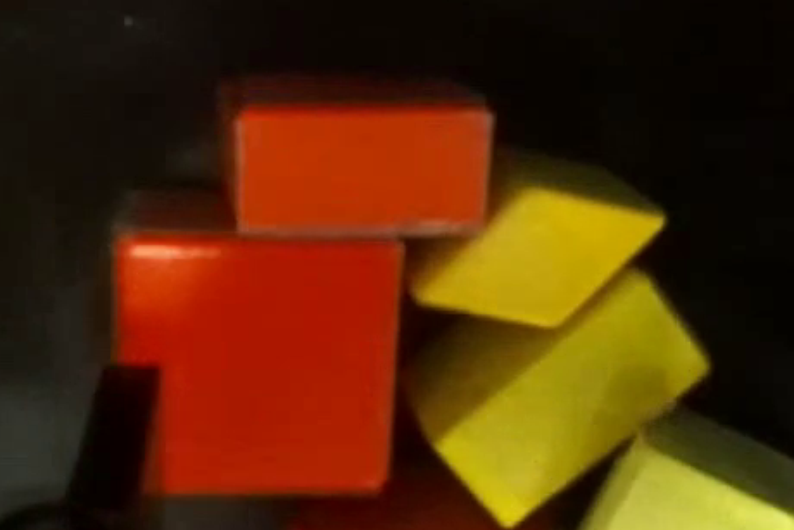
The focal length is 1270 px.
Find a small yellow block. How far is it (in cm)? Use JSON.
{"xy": [572, 225], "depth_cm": 16.3}
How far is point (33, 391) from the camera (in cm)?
18.8
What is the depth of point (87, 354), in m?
0.19
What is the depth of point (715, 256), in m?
0.18
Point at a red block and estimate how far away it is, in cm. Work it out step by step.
Pixel: (356, 151)
Edges: (225, 155), (489, 155)
Span in the image = 489 - 225 = 264 px
Actual span: about 3.2 cm
Distance = focal length * actual span / span in the image = 1270 * 3.2 / 264 = 15.4 cm
